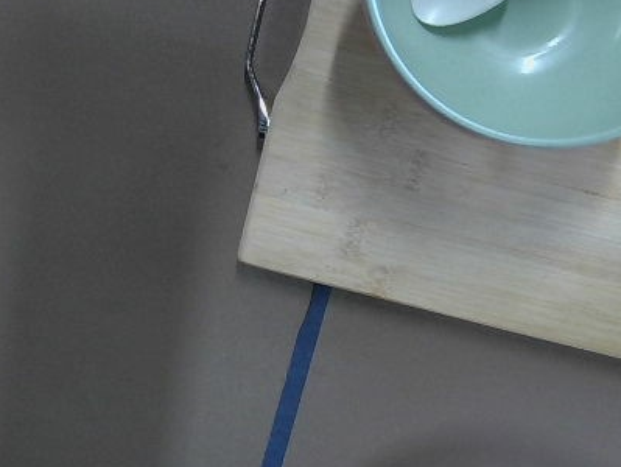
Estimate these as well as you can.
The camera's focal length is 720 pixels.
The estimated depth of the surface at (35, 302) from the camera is 35.1 cm.
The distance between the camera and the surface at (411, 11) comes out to 29.9 cm.
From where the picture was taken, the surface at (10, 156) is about 34.2 cm away.
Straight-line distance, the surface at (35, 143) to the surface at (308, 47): 13.8 cm.
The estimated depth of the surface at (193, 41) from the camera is 33.6 cm.
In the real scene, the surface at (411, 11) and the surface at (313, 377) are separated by 17.8 cm, point to point.
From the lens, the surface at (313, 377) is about 35.5 cm away.
